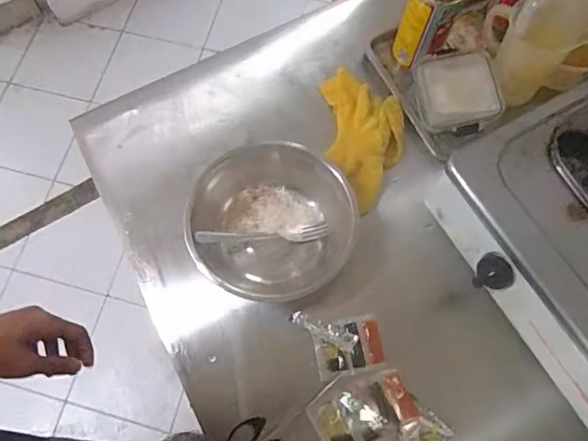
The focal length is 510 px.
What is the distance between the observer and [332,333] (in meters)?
0.656

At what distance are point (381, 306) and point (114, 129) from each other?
1051 millimetres

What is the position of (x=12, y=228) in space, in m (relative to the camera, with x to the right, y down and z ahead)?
(-0.875, 0.025, 1.548)

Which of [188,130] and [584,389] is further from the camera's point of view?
[188,130]

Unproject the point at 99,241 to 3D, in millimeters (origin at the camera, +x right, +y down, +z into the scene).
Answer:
(-600, 64, 1549)

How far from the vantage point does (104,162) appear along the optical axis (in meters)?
1.521

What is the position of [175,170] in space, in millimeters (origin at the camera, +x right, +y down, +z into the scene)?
(-363, -153, 1552)

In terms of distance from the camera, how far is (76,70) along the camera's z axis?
1.761 m

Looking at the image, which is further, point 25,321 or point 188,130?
point 188,130

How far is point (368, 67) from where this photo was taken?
2.713ft

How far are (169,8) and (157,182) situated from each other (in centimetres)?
75.1

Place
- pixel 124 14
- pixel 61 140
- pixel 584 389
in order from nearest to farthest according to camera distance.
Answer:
pixel 584 389
pixel 61 140
pixel 124 14

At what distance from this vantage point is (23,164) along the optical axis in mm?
1618

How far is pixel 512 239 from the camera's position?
2.028 ft

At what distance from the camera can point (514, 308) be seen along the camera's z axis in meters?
0.634

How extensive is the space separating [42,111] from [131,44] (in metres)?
0.397

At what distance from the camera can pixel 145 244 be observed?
1553mm

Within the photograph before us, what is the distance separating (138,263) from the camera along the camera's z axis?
61.10 inches

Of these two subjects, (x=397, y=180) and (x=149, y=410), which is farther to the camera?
(x=149, y=410)

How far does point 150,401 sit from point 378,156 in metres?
1.043

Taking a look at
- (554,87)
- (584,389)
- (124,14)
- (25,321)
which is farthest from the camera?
(124,14)

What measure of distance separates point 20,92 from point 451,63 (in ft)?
5.098

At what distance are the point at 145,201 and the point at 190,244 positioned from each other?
38.50 inches
